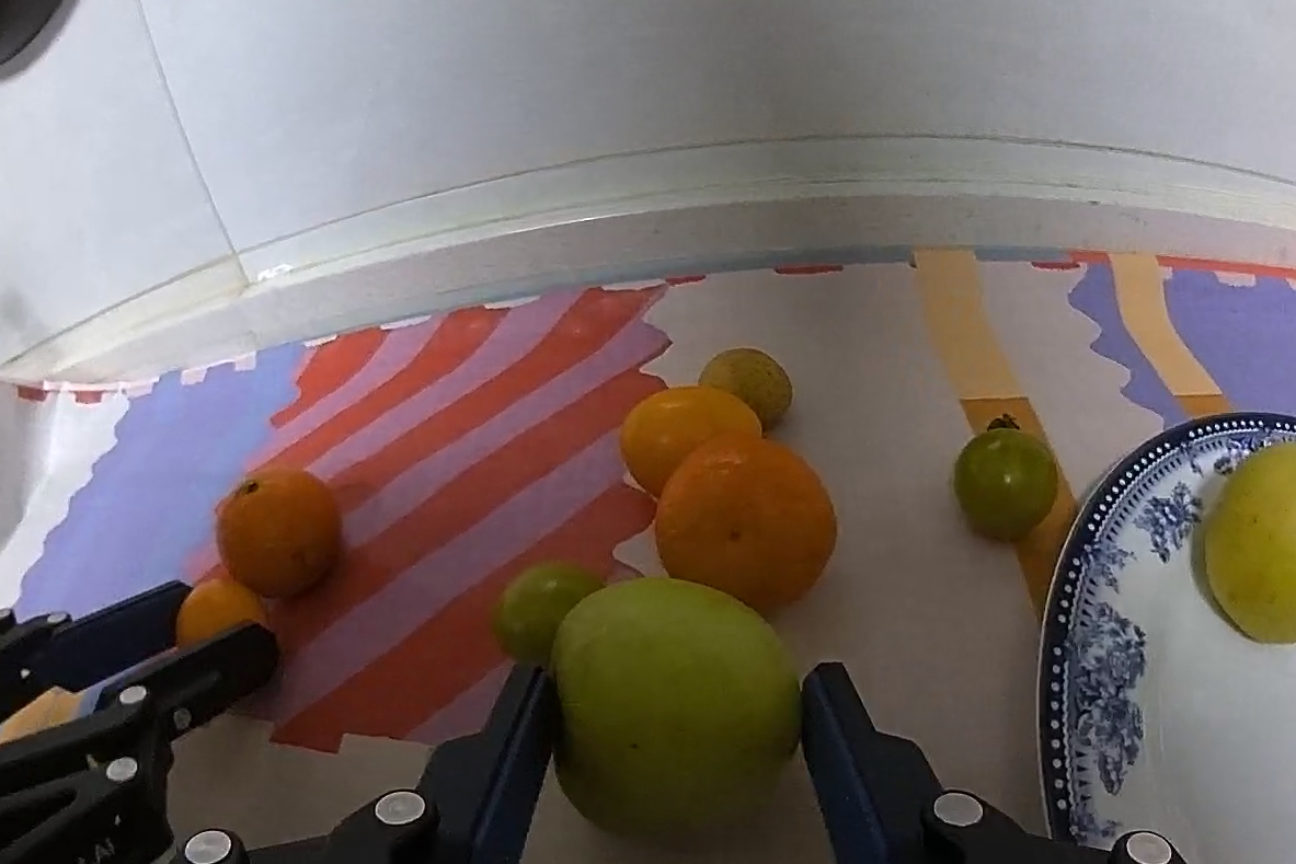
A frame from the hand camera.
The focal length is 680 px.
### Set the gripper width for the green fruit near 676,686: how wide is it in centimeters? No need to be exact. Reply in plain English.
The real width of the green fruit near 676,686 is roughly 4 cm.

### Looking at this photo, is the small yellow fruit near 749,375 or the green fruit near 676,686 farther from where the picture was taken? Reply in plain English.
Comparing the green fruit near 676,686 and the small yellow fruit near 749,375, the more distant object is the small yellow fruit.

